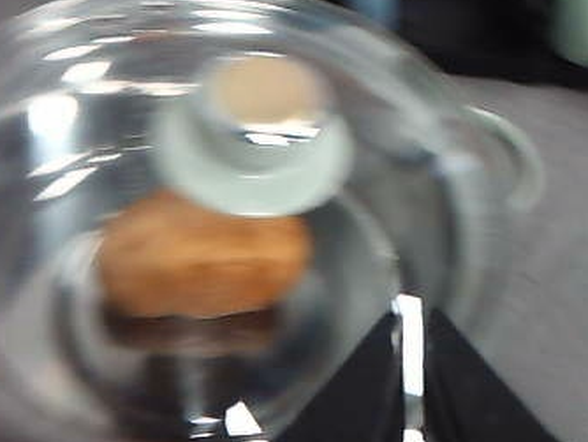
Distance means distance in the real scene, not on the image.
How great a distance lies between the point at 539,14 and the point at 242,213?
1.242 feet

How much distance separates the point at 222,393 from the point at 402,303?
98 mm

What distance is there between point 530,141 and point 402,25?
0.13 meters

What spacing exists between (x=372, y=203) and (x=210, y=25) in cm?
13.1

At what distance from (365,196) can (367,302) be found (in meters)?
0.06

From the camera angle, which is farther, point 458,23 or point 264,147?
point 458,23

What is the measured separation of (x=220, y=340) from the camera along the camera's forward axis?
41.7cm

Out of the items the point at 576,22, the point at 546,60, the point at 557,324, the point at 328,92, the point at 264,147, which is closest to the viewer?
the point at 264,147

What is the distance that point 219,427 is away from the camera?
397 millimetres

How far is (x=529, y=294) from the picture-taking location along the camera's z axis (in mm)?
497

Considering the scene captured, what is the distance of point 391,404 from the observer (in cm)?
10.1

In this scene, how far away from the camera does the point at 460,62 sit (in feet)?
1.96

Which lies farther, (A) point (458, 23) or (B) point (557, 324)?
(A) point (458, 23)

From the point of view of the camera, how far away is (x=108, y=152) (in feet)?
1.34

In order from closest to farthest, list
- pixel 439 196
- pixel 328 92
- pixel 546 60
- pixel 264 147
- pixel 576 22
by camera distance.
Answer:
pixel 264 147
pixel 439 196
pixel 328 92
pixel 576 22
pixel 546 60

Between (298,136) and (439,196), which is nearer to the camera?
(298,136)

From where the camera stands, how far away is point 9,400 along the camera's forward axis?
27.5 centimetres

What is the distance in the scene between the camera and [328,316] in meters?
0.43

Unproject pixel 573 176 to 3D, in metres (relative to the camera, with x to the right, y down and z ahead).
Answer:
(0.203, -0.031, 0.563)

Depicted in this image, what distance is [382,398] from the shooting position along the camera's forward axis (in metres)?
0.10

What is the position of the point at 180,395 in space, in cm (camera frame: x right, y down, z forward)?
(-5.2, 8.1, 40.2)

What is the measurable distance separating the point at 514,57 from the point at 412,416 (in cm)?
52.4

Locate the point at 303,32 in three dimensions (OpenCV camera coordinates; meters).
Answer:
(0.004, -0.095, 0.402)
